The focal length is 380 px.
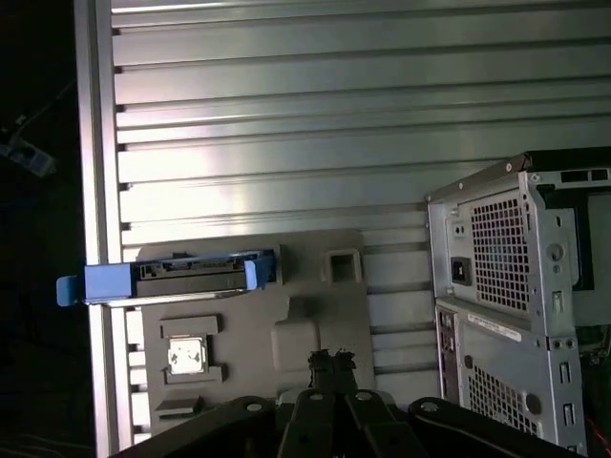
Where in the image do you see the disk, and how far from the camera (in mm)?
[181, 278], 217 mm

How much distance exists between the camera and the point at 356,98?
38.0 cm

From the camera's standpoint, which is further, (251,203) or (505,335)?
(251,203)

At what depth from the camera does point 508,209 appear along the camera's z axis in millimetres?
250

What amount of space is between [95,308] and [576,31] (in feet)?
1.844

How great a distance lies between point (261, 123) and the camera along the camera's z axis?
0.377 metres

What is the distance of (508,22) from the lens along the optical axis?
38.7cm

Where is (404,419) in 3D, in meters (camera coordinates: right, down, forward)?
(0.027, 0.051, 0.104)

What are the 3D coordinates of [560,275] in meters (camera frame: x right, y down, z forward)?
(0.139, 0.023, 0.203)

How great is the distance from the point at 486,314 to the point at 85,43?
1.448ft

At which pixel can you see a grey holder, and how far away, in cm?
(307, 329), 22.6 cm

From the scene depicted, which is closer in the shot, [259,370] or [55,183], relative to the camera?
[259,370]

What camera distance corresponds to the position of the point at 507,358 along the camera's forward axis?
242mm

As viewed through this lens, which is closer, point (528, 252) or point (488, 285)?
point (528, 252)

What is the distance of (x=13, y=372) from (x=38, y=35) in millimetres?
1071

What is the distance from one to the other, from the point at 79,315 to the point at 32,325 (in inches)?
5.72

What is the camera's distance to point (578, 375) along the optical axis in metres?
0.201

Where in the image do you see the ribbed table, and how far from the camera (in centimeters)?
(334, 143), 37.7 centimeters

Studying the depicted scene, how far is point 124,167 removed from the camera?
37.2cm

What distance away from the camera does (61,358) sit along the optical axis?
1163 mm
